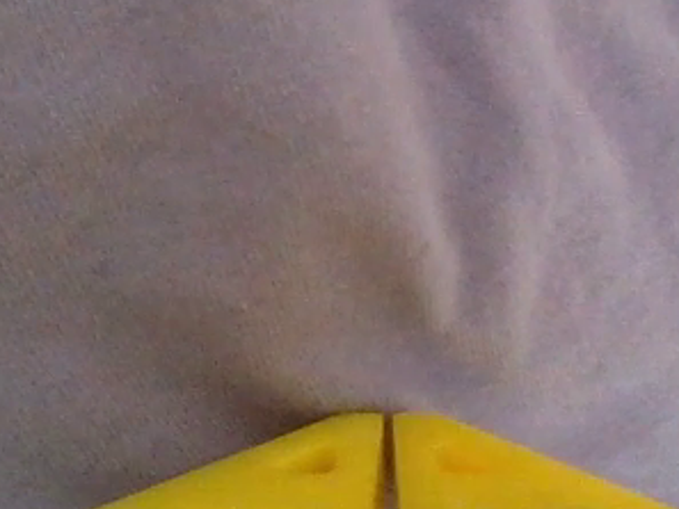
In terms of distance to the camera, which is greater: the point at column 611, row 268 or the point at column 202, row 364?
the point at column 611, row 268
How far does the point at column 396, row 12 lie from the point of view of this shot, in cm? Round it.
10cm
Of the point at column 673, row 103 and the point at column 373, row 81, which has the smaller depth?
the point at column 373, row 81
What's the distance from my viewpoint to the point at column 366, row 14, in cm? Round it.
9cm
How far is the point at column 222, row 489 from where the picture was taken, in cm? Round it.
8cm
